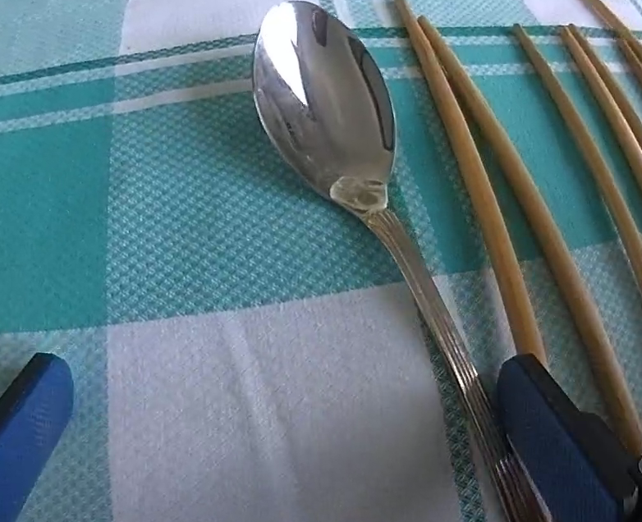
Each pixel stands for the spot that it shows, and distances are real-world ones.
| point-to-point distance the spot at column 407, row 99–the spot at column 190, row 247 | 84 mm |
| distance camera to the spot at column 631, row 334 | 125 mm |
| the spot at column 444, row 250 z-depth | 133 mm |
| straight-line distance the spot at column 631, row 334 to the spot at column 241, row 222 | 115 mm |
| distance camera to the spot at column 489, row 60 | 170 mm |
| the spot at column 241, row 222 range from camera | 132 mm |
